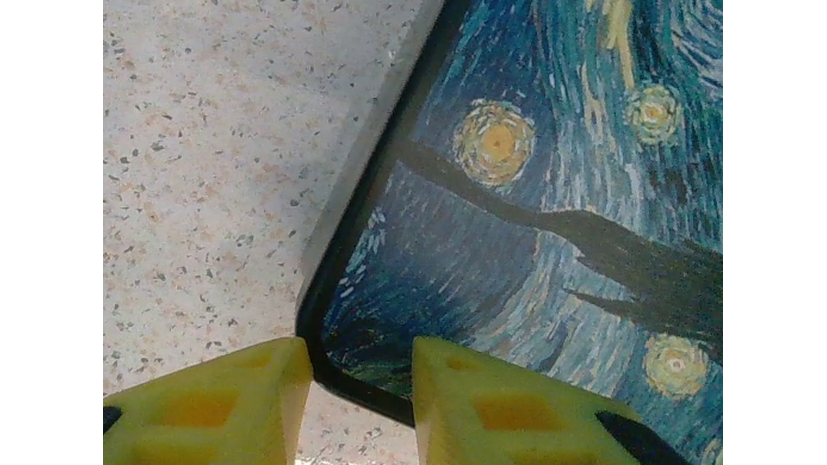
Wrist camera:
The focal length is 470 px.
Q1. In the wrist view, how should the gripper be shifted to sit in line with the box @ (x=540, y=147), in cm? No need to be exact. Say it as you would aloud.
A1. four centimetres right; four centimetres up

